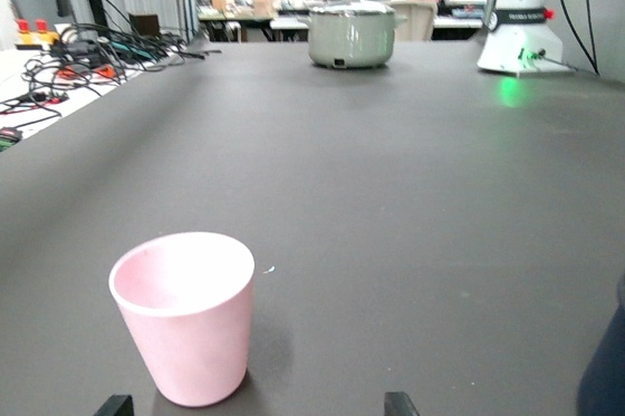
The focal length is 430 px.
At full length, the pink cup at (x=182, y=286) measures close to 0.100 meters.
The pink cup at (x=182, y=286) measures 0.067 meters across.
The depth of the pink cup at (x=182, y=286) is 0.271 meters.
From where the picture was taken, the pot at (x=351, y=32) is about 1.135 meters away.
